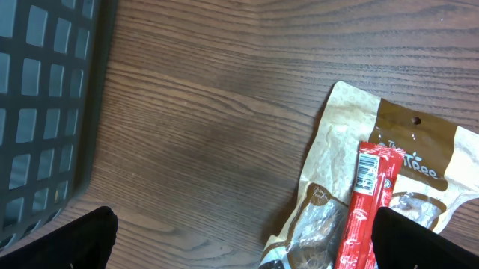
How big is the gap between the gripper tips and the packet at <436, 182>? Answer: 20.0 centimetres
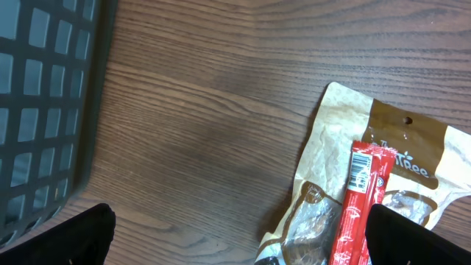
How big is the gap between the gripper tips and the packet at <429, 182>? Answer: 20.1 centimetres
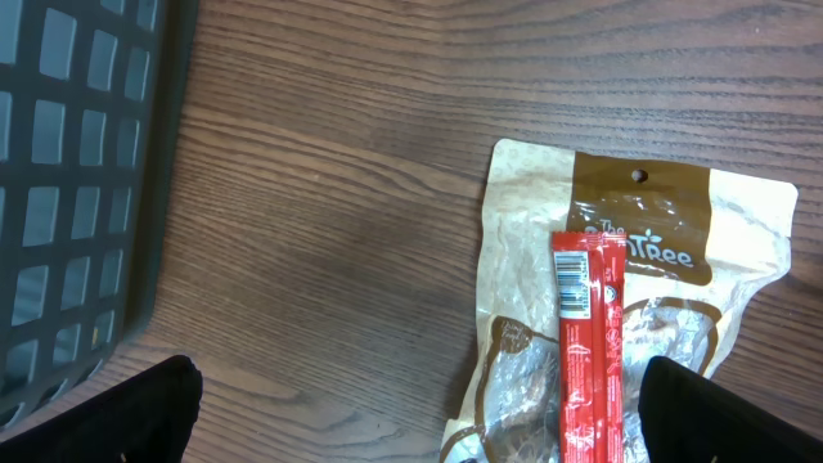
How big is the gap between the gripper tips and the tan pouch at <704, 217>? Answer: 19.3 centimetres
